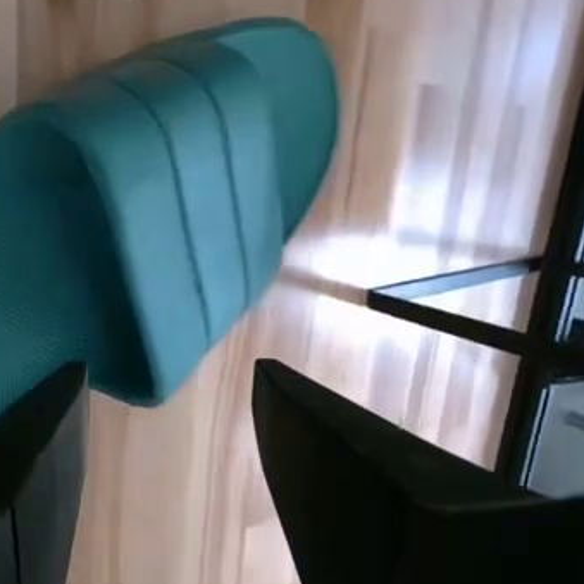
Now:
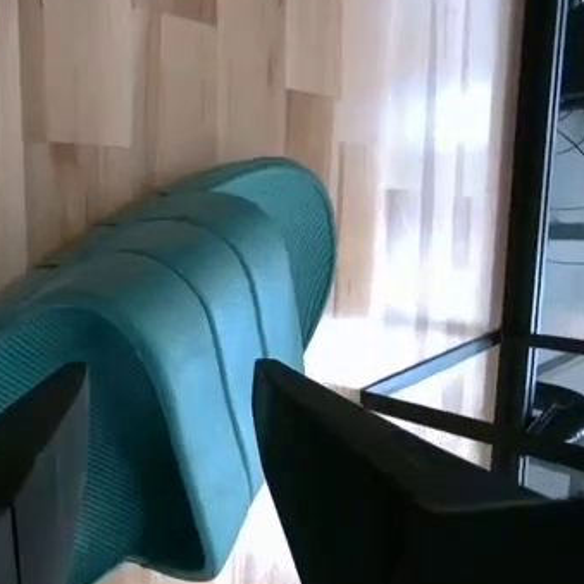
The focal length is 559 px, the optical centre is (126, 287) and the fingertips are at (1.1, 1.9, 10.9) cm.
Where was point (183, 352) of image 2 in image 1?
[138, 173]
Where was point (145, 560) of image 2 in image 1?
[106, 387]
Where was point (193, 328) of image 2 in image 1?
[152, 154]
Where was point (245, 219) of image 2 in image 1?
[228, 67]
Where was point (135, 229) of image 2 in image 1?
[119, 68]
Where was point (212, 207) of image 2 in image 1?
[197, 51]
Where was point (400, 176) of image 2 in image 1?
[440, 69]
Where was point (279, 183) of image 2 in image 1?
[282, 44]
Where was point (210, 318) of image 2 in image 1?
[171, 150]
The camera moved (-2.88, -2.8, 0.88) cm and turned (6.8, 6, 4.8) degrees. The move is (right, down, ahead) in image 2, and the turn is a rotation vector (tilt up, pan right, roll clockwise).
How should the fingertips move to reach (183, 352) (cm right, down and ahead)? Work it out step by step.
Match in image 1: (138, 173)
Lens distortion: small
With the camera's turn undone = (138, 173) rotated by (-6.8, -6, -4.8) degrees = (73, 242)
Disparity in x = 73 - 183 = -110 px
Pixels from centre = 73 - 126 = -53 px
Depth = (focal length * move right - pixels from centre * move ahead) / disparity = (559 * (-2.88) - (-53) * 0.88) / (-110) = (-1609.92 - (-46.64)) / (-110) = -1563.28 / (-110) = 14.2 cm
Right of the camera = (x - centre x) * depth / focal length = (183 - 126) * 14.2 / 559 = 1.4 cm
Down from the camera = (y - centre y) * depth / focal length = (352 - 287) * 14.2 / 559 = 1.7 cm
From the fingertips = (right, down, depth) - fingertips = (1.4, 1.7, 14.2) - (1.1, 1.9, 10.9) = (0.3, -0.2, 3.3) cm
Is that point where the fingertips would close? no
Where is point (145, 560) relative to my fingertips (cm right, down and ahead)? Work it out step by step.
Match in image 1: (106, 387)
Lens distortion: small
With the camera's turn undone = (106, 387) rotated by (-6.8, -6, -4.8) degrees = (57, 462)
Disparity in y = 462 - 560 = -98 px
Pixels from centre = 462 - 287 = 175 px
Depth = (focal length * move down - pixels from centre * move ahead) / disparity = (559 * (-2.8) - 175 * 0.88) / (-98) = (-1565.2 - 154) / (-98) = -1719.2 / (-98) = 17.5 cm
Right of the camera = (x - centre x) * depth / focal length = (145 - 126) * 17.5 / 559 = 0.6 cm
Down from the camera = (y - centre y) * depth / focal length = (560 - 287) * 17.5 / 559 = 8.5 cm
From the fingertips = (right, down, depth) - fingertips = (0.6, 8.5, 17.5) - (1.1, 1.9, 10.9) = (-0.5, 6.6, 6.6) cm
Is that point where the fingertips would close? no
